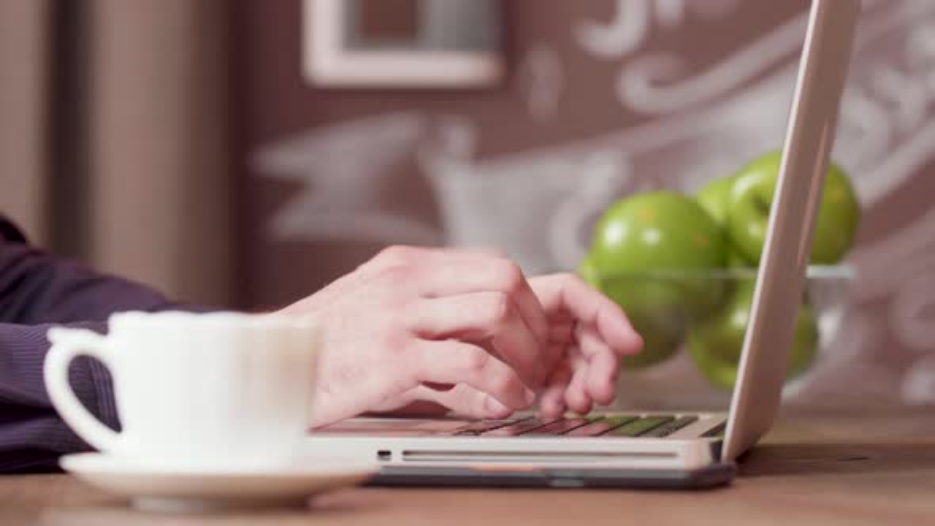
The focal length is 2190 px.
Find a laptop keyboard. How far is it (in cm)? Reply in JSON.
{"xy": [580, 425], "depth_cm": 113.9}
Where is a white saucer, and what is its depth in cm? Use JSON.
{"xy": [213, 482], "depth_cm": 84.0}
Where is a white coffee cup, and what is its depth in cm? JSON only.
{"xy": [194, 385], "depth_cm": 86.9}
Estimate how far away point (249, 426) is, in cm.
87.2
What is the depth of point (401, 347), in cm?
111.8
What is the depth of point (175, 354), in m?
0.87
